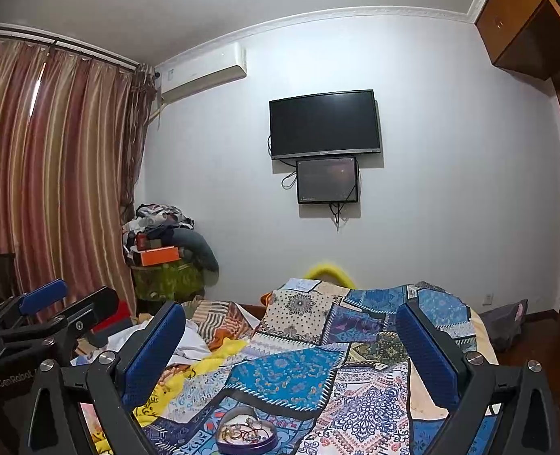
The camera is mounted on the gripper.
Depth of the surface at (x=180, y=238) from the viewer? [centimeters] 173.5
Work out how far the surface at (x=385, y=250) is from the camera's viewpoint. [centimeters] 156.4
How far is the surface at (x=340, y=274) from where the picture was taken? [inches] 65.1
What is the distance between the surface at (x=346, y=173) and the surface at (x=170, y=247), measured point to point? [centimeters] 129.2
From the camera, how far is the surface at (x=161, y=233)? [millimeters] 1678
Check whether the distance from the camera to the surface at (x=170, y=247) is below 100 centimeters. nope
